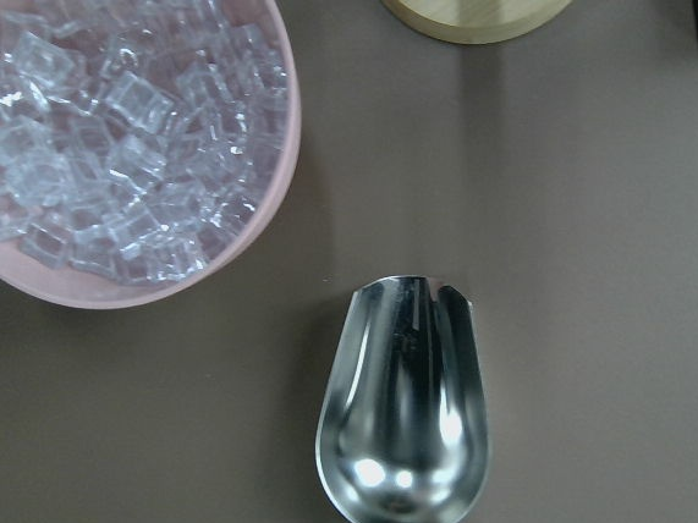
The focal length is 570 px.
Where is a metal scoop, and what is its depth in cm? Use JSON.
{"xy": [404, 434], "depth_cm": 32.7}
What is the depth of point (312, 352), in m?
0.359
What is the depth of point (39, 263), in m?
0.304
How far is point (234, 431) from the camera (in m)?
0.366
